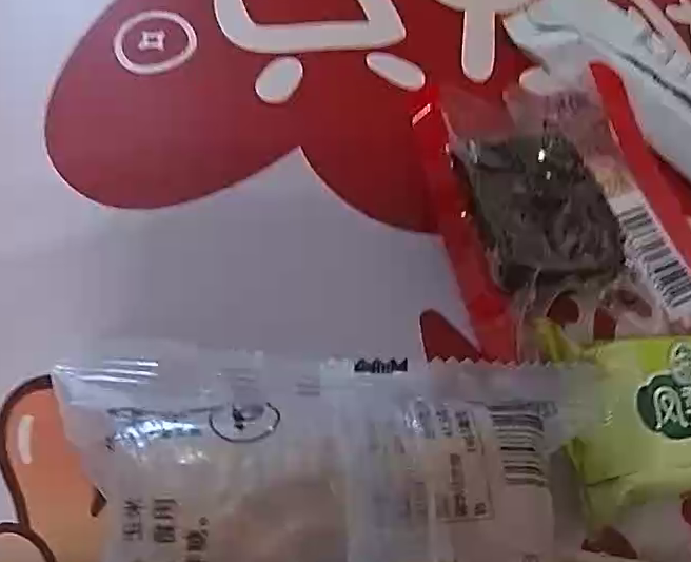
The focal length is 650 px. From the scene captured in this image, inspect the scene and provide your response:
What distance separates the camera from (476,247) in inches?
5.83

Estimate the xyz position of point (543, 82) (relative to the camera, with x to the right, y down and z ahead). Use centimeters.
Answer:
(6.3, -6.6, 19.5)

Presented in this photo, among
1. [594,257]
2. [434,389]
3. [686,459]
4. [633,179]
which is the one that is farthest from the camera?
[633,179]

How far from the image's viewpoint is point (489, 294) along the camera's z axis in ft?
0.483

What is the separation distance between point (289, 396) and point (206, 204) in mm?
73

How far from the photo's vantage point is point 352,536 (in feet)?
0.279

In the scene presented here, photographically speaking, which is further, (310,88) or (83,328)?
(310,88)

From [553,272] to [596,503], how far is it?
0.052m

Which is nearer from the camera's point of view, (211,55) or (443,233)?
(443,233)

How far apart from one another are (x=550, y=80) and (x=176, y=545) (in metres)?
0.177

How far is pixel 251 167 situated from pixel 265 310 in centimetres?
4.1

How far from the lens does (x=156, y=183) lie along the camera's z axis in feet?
0.525

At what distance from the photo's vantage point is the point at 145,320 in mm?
143

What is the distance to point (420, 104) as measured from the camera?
0.183 metres

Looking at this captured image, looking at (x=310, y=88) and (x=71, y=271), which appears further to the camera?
(x=310, y=88)

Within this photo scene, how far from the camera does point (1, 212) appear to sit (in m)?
0.152

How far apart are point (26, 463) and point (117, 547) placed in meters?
0.055

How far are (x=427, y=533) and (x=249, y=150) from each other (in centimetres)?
11.4

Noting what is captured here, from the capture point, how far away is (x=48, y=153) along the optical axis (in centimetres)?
16.2

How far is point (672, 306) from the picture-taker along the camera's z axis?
162 mm

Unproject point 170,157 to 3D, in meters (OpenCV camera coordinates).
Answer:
(-0.045, -0.034, 0.164)

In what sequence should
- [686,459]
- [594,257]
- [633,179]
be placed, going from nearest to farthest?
1. [686,459]
2. [594,257]
3. [633,179]

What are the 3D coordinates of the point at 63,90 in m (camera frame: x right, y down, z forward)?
(-0.080, -0.060, 0.174)
